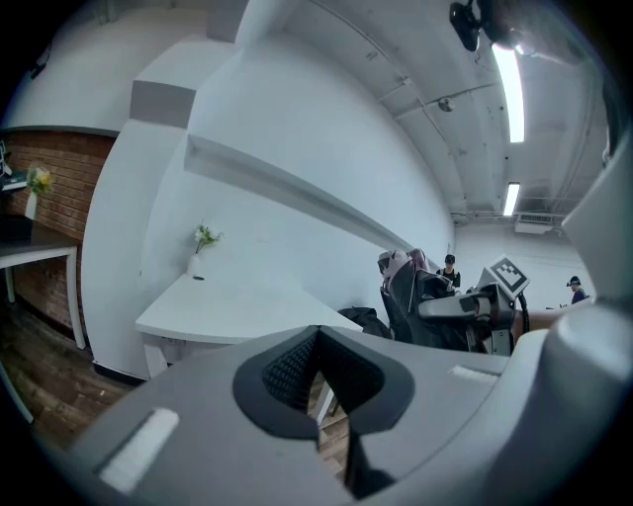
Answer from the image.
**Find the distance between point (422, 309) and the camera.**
approx. 6.7 inches

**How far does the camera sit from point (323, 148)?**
approx. 35.9 inches

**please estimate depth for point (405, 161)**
approx. 60.7 inches

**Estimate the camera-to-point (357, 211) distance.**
approx. 45.6 inches

